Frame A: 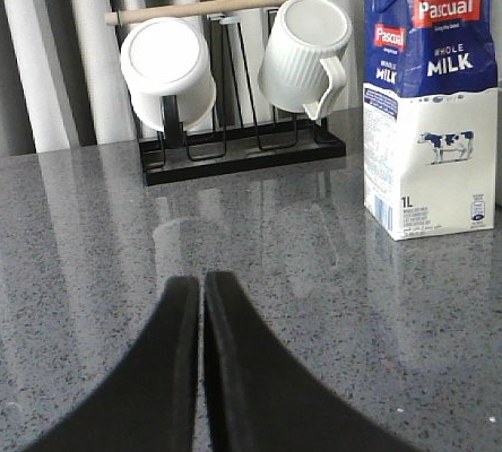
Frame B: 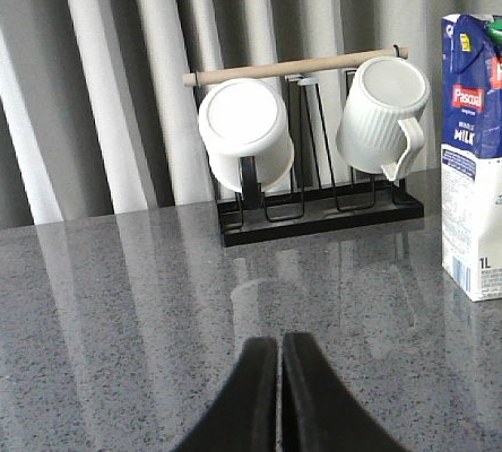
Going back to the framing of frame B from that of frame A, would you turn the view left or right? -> Left.
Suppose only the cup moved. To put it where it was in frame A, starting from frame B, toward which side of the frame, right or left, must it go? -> Left.
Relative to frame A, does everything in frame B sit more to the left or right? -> Right.
